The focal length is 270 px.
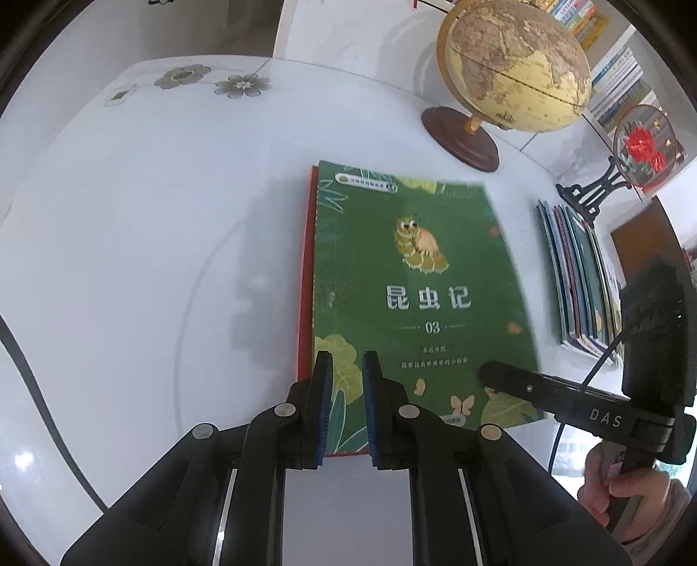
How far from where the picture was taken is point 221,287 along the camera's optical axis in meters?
0.163

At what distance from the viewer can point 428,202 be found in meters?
0.218

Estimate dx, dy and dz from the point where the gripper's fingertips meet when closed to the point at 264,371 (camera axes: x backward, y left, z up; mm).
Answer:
(-21, 49, -14)

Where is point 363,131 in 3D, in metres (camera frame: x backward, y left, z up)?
(-0.265, -0.020, 0.179)

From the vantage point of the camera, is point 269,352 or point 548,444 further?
point 548,444

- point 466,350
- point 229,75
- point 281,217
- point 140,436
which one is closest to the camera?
point 140,436

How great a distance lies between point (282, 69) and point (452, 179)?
11.61 inches

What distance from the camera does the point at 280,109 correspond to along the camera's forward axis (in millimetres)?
246

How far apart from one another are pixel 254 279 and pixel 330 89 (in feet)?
0.966

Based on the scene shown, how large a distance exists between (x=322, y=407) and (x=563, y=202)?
610mm

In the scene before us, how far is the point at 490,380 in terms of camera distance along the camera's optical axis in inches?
6.08

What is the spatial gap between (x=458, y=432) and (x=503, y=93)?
1.002 ft

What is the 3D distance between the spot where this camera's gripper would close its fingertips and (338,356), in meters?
0.026

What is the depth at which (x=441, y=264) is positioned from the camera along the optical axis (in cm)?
19.3

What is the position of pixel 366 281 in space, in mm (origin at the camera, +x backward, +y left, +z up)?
(-177, -14, 6)

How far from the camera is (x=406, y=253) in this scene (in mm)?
192

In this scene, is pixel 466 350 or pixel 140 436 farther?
pixel 466 350

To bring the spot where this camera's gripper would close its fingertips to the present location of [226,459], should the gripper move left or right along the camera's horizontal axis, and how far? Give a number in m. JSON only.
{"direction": "left", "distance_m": 0.036}

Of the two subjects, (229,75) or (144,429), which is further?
(229,75)

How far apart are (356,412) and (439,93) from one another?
1.560 feet

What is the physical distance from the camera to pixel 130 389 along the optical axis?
0.120 m

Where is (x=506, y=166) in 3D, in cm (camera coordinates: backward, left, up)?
(-35.0, -26.5, 20.4)

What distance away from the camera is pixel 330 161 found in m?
0.231

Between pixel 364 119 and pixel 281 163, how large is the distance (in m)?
0.137

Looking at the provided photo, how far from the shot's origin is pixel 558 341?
0.239 metres

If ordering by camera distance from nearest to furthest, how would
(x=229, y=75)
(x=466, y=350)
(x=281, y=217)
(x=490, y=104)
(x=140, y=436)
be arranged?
(x=140, y=436)
(x=466, y=350)
(x=281, y=217)
(x=490, y=104)
(x=229, y=75)

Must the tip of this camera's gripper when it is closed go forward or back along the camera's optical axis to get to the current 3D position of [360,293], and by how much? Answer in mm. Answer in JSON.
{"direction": "forward", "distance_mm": 43}
